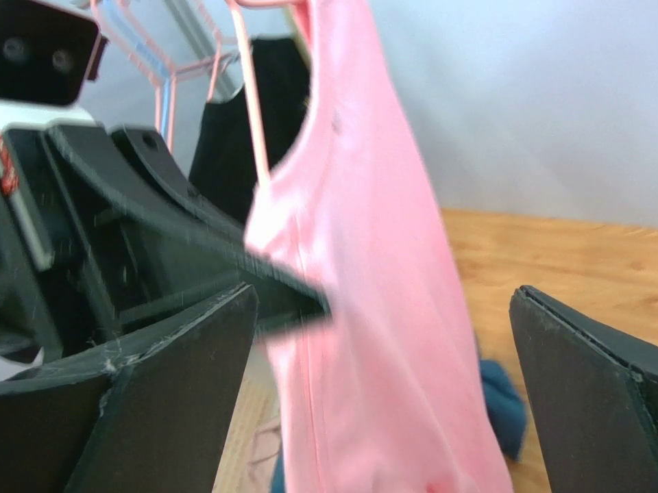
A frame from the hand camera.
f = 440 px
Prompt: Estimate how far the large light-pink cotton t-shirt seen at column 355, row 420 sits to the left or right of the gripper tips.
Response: Around 1.0 centimetres left.

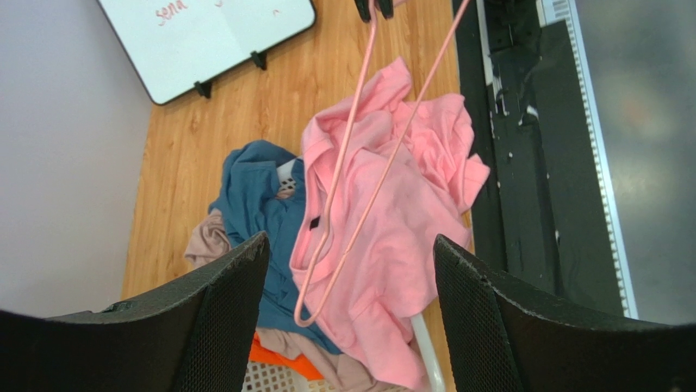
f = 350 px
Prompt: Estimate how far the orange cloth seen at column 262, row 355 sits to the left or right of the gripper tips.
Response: Around 12.4 centimetres left.

